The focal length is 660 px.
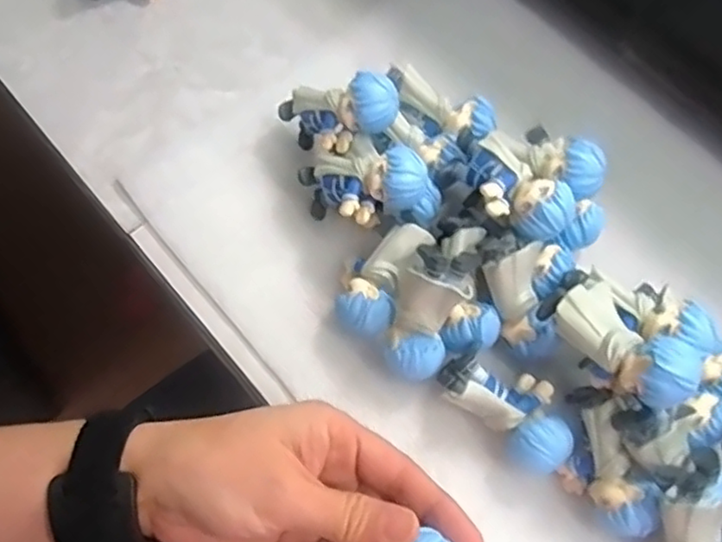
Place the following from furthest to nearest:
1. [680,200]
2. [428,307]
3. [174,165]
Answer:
[680,200] > [174,165] > [428,307]

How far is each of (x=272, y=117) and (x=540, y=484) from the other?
23.3cm

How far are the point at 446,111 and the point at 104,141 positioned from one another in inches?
7.25

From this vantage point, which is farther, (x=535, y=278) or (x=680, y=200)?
(x=680, y=200)

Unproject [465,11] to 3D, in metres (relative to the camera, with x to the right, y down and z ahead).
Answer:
(0.058, -0.153, 0.409)

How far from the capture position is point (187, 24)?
0.388 metres

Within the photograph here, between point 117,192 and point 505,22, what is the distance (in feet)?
0.802

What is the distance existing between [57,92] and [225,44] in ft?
0.333

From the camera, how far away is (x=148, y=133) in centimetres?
35.4

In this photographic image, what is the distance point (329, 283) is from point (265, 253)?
0.036 meters

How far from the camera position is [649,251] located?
0.388m

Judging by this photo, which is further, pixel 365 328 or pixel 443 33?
pixel 443 33

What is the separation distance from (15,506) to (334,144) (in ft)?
0.701

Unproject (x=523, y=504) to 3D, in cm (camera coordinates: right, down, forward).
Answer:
(7.0, 10.5, 30.2)

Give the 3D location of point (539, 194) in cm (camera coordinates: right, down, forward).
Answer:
(7.6, -3.3, 30.4)

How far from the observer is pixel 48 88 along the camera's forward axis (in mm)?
362

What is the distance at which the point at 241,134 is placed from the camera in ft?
1.184

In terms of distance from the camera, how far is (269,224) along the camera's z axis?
0.340m

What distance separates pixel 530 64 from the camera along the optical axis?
0.402 meters

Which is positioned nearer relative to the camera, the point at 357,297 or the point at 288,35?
the point at 357,297

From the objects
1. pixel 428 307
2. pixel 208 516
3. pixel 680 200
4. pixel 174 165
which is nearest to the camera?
pixel 208 516

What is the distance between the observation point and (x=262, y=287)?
325mm

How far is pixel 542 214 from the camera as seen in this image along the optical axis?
30.3 centimetres
